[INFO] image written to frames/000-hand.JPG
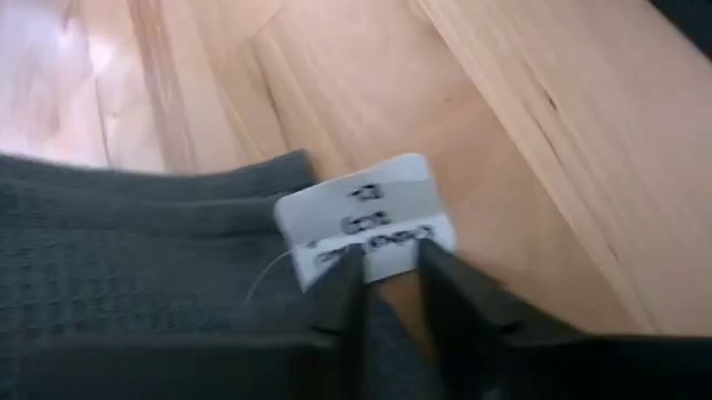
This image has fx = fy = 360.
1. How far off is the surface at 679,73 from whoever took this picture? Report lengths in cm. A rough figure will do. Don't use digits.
seven centimetres
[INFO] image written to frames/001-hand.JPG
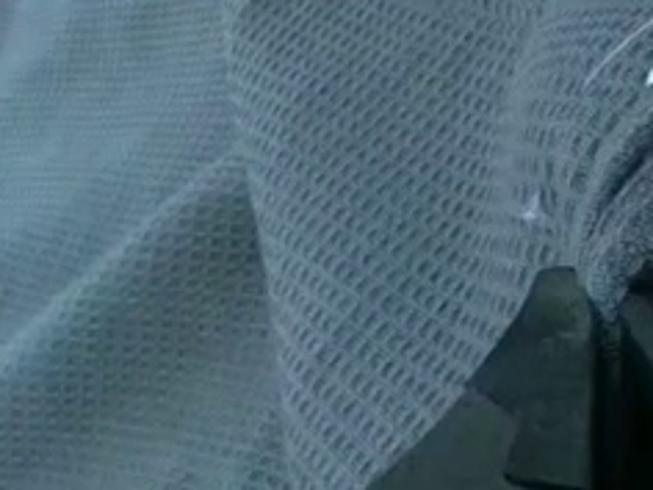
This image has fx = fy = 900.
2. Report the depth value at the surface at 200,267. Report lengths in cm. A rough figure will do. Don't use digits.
twenty-two centimetres
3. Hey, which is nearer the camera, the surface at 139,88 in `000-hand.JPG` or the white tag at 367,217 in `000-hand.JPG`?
the white tag at 367,217 in `000-hand.JPG`
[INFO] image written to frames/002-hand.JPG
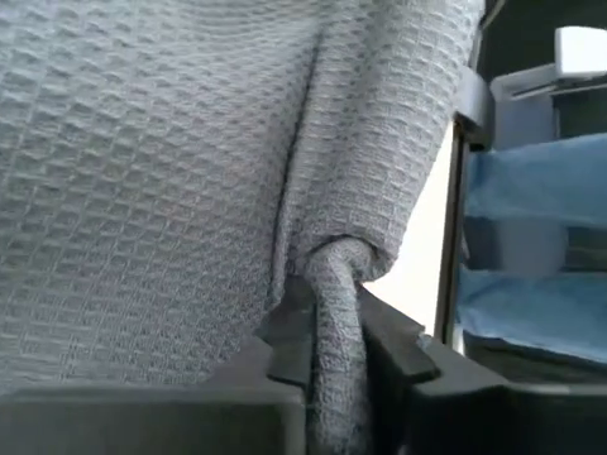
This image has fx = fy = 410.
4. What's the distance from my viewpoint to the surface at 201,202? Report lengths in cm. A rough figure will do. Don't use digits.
twelve centimetres
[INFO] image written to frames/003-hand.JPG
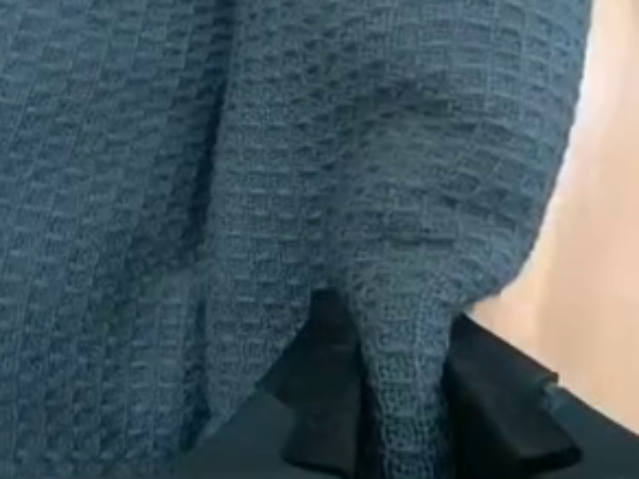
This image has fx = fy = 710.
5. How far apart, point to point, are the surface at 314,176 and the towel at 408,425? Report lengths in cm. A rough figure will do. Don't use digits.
four centimetres
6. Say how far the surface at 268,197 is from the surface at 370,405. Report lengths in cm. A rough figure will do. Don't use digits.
four centimetres
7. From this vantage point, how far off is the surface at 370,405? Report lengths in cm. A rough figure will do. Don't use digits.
eight centimetres
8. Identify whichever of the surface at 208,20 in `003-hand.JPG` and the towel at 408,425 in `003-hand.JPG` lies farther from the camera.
the surface at 208,20 in `003-hand.JPG`
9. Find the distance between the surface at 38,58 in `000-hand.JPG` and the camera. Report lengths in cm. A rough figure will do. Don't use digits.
twenty-four centimetres
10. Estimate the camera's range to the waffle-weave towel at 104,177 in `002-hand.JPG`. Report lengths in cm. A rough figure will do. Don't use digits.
ten centimetres
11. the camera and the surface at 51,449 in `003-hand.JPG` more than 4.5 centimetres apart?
yes
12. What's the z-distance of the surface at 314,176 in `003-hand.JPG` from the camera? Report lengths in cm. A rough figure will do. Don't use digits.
eleven centimetres
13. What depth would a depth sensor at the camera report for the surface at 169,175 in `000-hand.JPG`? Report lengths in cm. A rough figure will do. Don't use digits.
fifteen centimetres
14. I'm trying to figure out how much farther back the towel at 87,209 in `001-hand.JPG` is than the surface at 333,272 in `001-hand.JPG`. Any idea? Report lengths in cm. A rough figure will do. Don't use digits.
nine centimetres
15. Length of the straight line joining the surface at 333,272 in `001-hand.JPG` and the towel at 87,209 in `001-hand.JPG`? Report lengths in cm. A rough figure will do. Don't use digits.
twelve centimetres
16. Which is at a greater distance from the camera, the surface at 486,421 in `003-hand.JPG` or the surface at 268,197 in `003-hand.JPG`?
the surface at 268,197 in `003-hand.JPG`
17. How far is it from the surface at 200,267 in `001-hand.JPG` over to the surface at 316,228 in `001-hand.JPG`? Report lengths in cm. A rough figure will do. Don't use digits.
four centimetres
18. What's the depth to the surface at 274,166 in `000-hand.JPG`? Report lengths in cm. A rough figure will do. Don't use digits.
twelve centimetres
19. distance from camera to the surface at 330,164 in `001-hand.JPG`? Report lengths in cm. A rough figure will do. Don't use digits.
nineteen centimetres
